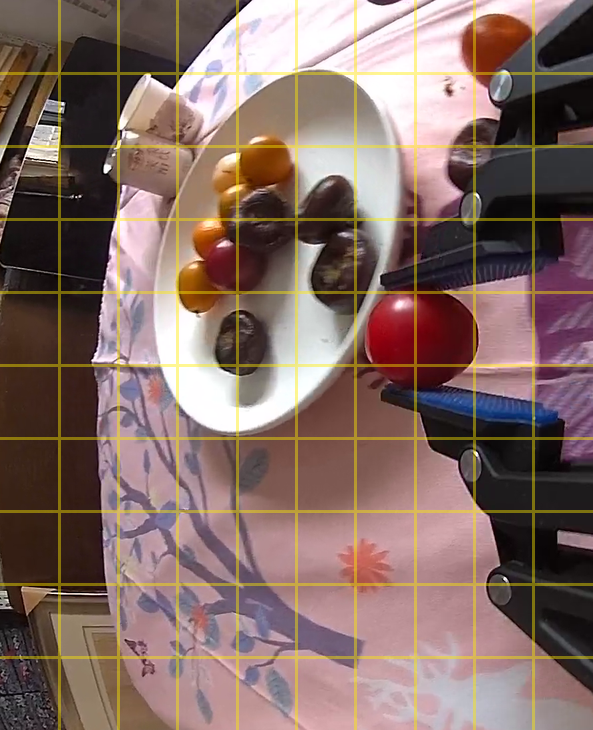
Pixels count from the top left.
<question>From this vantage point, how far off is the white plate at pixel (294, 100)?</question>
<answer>about 10.1 inches</answer>
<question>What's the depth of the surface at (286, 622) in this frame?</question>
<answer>about 9.3 inches</answer>
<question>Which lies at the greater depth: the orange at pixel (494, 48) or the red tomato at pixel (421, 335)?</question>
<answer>the orange</answer>
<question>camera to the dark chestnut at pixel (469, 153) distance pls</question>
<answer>about 6.3 inches</answer>
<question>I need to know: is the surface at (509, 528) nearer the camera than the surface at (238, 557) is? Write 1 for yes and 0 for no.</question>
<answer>1</answer>
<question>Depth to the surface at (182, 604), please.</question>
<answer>about 13.2 inches</answer>
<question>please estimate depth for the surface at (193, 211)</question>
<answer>about 13.6 inches</answer>
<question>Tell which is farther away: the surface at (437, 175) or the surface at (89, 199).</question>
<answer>the surface at (89, 199)</answer>
